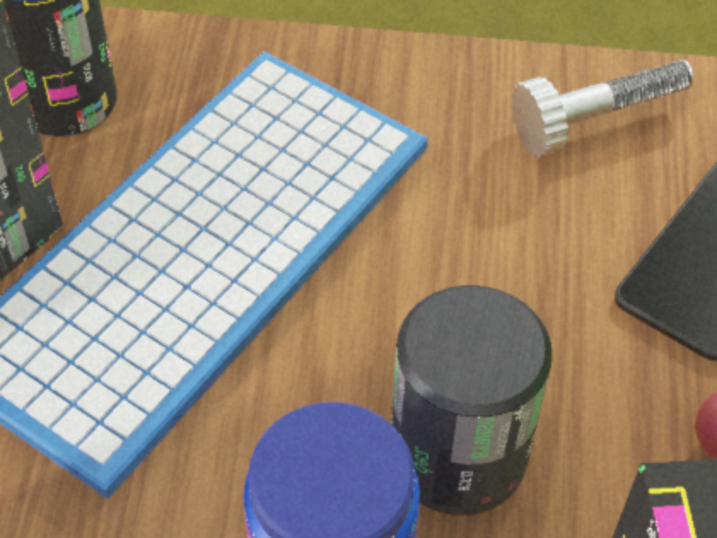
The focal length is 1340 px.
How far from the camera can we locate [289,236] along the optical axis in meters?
0.783

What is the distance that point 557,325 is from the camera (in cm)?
76.9

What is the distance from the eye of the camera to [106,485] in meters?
0.691

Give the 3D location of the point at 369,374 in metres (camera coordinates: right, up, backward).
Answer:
(0.006, -0.059, -0.748)

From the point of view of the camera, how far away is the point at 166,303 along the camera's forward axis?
754 millimetres

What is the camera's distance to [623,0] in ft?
7.165

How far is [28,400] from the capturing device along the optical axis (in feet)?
2.347

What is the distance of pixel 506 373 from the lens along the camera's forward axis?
62.0 centimetres

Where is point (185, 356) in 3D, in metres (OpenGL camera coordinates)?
(-0.095, -0.048, -0.734)

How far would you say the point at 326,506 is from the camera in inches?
21.80

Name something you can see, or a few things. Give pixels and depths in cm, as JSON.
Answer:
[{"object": "can", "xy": [55, 24], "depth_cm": 77.2}]
